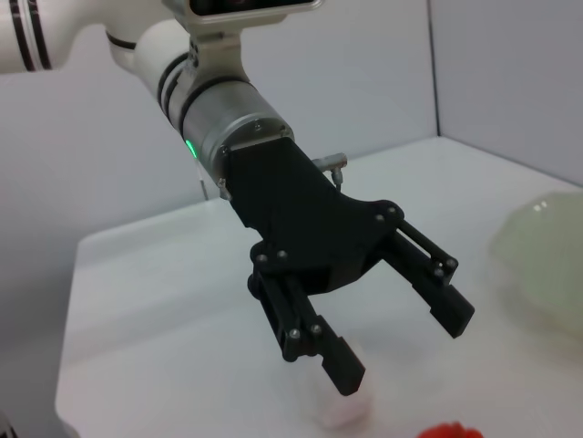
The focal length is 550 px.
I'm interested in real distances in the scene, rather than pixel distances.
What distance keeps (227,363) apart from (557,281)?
29.3 cm

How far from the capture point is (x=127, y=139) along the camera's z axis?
80.6cm

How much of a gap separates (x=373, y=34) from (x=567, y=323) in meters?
0.564

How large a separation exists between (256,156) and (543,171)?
521mm

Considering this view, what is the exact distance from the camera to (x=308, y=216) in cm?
29.5

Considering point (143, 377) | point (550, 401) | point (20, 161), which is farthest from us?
point (20, 161)

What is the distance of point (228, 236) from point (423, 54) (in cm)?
44.4

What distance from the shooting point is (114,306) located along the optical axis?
0.610 metres

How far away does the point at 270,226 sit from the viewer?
29.2 centimetres

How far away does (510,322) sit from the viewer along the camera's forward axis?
1.499 ft

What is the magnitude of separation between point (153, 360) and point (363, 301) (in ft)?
0.657

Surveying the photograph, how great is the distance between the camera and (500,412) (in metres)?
0.372

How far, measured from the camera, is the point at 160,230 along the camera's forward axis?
0.787 m

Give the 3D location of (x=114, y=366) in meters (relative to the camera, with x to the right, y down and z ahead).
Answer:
(-0.167, 0.133, 0.507)

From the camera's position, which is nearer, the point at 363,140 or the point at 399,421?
the point at 399,421

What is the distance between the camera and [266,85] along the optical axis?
841 mm

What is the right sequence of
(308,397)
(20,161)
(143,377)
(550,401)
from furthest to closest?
(20,161) > (143,377) > (308,397) > (550,401)

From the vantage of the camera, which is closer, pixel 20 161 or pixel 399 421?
pixel 399 421

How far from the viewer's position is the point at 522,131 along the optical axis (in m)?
0.740

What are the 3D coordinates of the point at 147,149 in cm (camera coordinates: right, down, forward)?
(-22.3, -10.5, 81.9)

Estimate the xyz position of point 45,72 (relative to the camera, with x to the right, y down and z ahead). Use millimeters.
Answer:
(-336, -196, 740)

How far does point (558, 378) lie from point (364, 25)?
24.32 inches

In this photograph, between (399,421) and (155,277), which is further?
(155,277)
